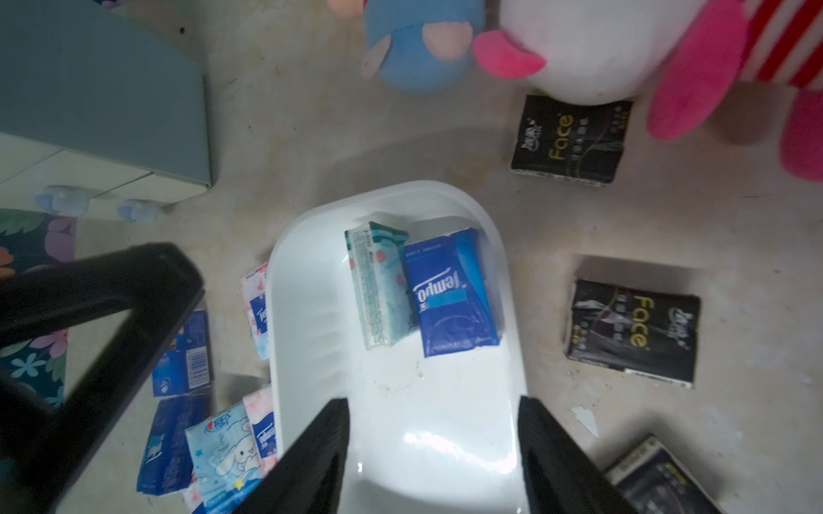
Input: how wide the blue packet at column 458, row 327 is in cm? Round it. Number only.
Output: 4
Input: Distance of the blue packet at column 458, row 327 from the lens in cm? Round it. Number only.
Output: 17
Input: What's the depth of the box at column 181, row 373 in this frame in cm? Round it. Number only.
Output: 28
Input: Kindly provide the distance between the black packet at column 570, row 138 and the box at column 181, row 373. Answer in cm. Round it. Number only.
Output: 38
